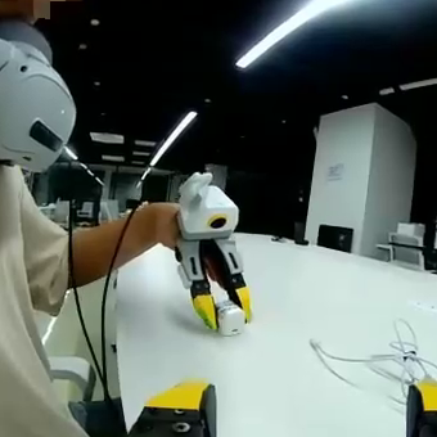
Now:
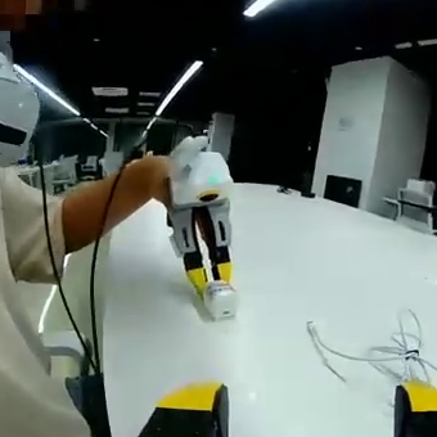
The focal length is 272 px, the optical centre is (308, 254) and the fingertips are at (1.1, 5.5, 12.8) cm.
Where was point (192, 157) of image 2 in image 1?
[201, 187]
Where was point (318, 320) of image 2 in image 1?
[321, 337]
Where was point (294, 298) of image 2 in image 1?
[297, 324]
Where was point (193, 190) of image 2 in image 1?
[203, 217]
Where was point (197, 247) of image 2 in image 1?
[204, 276]
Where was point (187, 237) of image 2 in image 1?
[195, 266]
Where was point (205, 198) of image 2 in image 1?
[214, 224]
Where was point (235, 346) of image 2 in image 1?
[241, 361]
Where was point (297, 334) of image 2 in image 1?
[300, 349]
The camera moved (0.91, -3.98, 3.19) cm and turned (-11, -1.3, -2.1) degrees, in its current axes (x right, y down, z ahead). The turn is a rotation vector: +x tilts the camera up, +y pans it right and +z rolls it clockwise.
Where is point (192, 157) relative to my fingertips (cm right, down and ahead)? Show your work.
Same point in image 1: (201, 187)
Lens distortion: too large to triangulate
Depth ≈ 27.4 cm
Right of the camera ≈ -13.2 cm
Down from the camera ≈ -11.0 cm
From the fingertips = (right, down, depth) - fingertips = (-13.2, -11.0, 27.4) - (1.1, 5.5, 12.8) = (-14.3, -16.5, 14.6) cm
Would the fingertips close on that exact spot? no
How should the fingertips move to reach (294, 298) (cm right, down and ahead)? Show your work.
Same point in image 1: (297, 324)
Lens distortion: small
With the camera's turn undone = (297, 324) rotated by (11, 1.3, 2.1) degrees = (302, 270)
Shift in y = 270 - 298 = -28 px
Pixels from centre = 270 - 254 = 16 px
Depth = (focal length × move down - pixels from centre × move ahead) / shift = (272 × (-3.98) - 16 × 3.19) / (-28) = (-1082.56 - 51.04) / (-28) = -1133.6 / (-28) = 40.5 cm
Right of the camera ≈ -2.1 cm
Down from the camera ≈ 6.7 cm
From the fingertips = (right, down, depth) - fingertips = (-2.1, 6.7, 40.5) - (1.1, 5.5, 12.8) = (-3.2, 1.2, 27.7) cm
Would the fingertips close on that exact spot? no
